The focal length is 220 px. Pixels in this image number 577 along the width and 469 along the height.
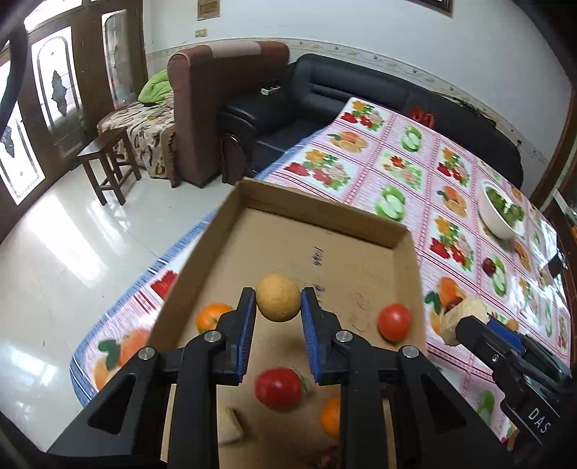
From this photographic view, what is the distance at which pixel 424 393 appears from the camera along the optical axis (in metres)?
0.048

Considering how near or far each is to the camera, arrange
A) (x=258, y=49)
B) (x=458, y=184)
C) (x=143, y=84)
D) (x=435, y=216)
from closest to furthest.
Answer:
(x=435, y=216) < (x=458, y=184) < (x=258, y=49) < (x=143, y=84)

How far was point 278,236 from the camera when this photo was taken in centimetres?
24.1

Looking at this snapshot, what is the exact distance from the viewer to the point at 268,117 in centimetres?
114.1

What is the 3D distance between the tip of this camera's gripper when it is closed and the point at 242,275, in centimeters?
8.3

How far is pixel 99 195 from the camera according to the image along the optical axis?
1.265 meters

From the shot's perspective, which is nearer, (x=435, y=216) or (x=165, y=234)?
(x=435, y=216)

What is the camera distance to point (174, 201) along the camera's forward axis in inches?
54.40

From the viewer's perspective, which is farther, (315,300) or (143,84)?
(143,84)

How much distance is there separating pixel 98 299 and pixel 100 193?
2.767 feet

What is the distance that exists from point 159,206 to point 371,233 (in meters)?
1.443

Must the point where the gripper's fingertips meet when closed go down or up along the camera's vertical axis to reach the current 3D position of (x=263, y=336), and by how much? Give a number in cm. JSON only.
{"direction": "down", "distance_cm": 4.7}

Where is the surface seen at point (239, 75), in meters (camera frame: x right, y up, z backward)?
(-0.230, 0.985, -1.083)

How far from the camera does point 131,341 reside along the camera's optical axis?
0.153 metres

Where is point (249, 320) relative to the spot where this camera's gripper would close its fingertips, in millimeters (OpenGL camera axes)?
(-12, -3, 35)

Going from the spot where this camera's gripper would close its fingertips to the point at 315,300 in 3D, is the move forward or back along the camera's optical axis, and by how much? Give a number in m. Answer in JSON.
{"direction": "back", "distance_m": 0.024}

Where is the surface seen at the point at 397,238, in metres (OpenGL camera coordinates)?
(0.141, -0.002, -0.236)

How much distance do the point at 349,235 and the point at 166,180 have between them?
162.5cm

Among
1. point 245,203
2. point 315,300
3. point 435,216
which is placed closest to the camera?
point 315,300

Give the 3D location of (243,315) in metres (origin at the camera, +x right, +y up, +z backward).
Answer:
(-0.015, -0.035, -0.094)

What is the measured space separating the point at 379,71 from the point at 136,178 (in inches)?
78.59

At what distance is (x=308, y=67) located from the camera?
3.925 ft

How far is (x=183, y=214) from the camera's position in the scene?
1318 millimetres

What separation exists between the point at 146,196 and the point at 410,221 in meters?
1.630

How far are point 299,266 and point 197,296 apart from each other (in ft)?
0.333

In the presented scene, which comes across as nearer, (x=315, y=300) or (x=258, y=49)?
(x=315, y=300)

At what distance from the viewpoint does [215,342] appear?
74 mm
